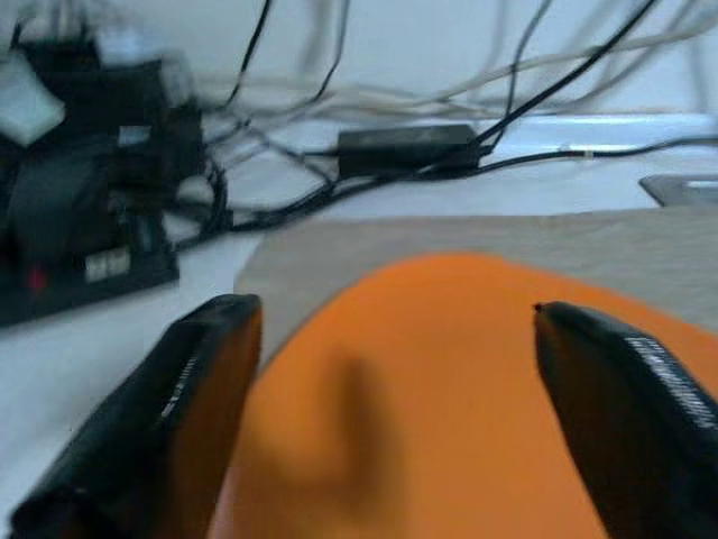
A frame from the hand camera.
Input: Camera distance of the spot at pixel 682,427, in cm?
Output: 5.8 centimetres
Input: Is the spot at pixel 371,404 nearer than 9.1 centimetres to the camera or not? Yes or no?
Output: no
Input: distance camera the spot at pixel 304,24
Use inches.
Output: 16.9 inches
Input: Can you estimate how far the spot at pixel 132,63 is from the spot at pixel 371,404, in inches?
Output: 14.2 inches
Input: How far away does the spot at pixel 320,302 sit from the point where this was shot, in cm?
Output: 27.2 centimetres
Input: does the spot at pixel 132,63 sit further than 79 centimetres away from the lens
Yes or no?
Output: no
